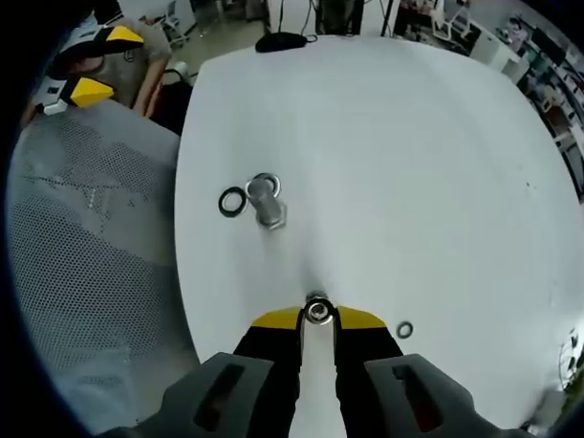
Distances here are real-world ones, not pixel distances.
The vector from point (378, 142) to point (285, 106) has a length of six inches.
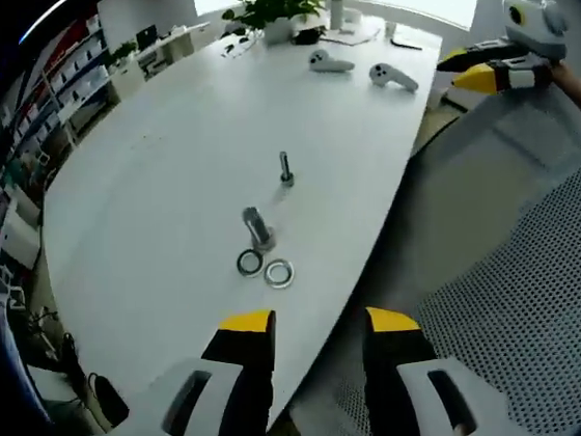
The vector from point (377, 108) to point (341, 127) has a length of four inches.
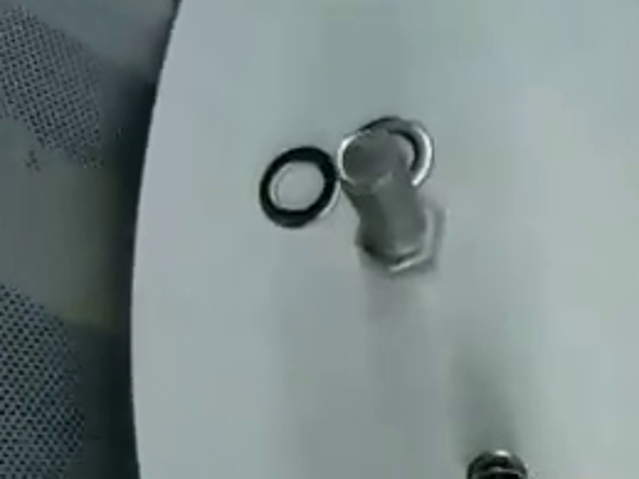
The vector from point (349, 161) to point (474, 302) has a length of three inches.
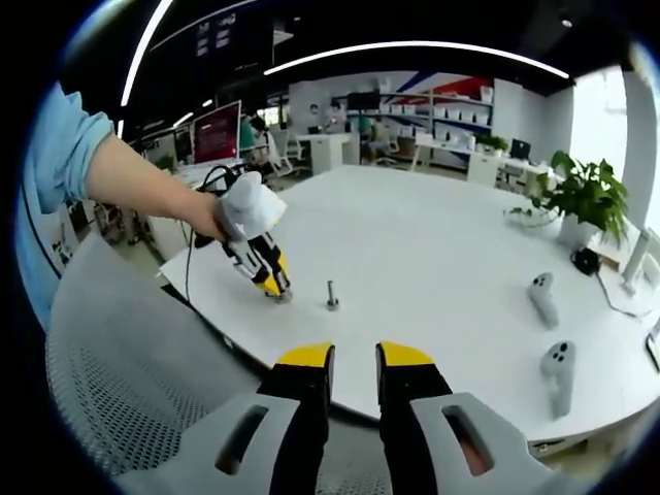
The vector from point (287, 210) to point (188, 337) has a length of twenty-one inches.
